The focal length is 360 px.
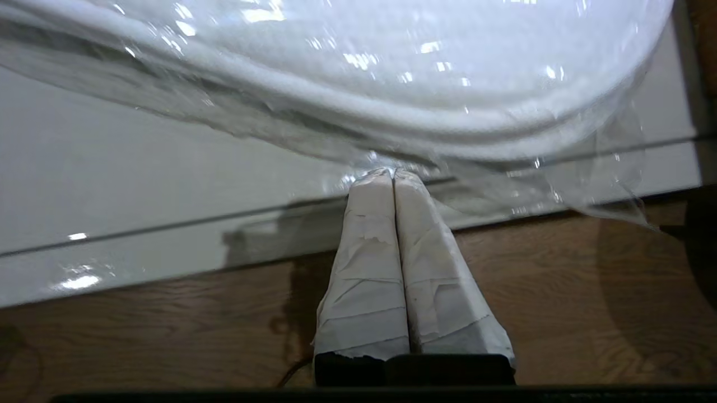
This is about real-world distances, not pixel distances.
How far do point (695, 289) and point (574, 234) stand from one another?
27.7 cm

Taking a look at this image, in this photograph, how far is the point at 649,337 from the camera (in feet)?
2.38

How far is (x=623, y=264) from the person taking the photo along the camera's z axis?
0.73 meters

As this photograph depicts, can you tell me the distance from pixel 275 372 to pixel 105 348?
34.0 centimetres

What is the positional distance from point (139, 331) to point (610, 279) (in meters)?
0.96

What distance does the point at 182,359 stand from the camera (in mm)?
706

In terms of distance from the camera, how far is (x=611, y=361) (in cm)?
71.8

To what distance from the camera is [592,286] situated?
0.73 m

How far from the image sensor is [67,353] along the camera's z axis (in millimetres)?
702

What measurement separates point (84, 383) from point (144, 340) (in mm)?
138

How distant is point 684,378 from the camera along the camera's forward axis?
0.72 metres

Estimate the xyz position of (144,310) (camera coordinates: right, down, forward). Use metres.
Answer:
(-0.430, 0.214, 0.712)

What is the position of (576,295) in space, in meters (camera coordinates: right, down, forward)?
(0.448, 0.189, 0.728)

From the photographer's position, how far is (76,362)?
70.1cm

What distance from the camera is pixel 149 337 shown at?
0.71 metres

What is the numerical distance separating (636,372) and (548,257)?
0.29 metres

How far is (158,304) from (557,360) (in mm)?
812

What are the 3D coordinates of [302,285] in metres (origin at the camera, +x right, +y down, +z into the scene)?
(-0.114, 0.164, 0.723)
